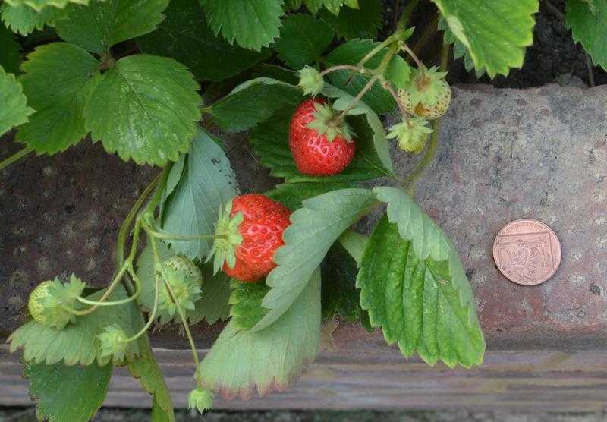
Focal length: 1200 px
Depth reading at the leaf with red tip @ (265,350)? -> Around 35 cm.
Which object, point (511,130) or the unripe green strawberry @ (179,286), has more distance to the camera? -> Point (511,130).
At what distance from the camera does the green strawberry leaf @ (419,299) appear? -> Around 35 cm.
What's the z-distance of point (468,315) from the camera? -> Around 34 cm.
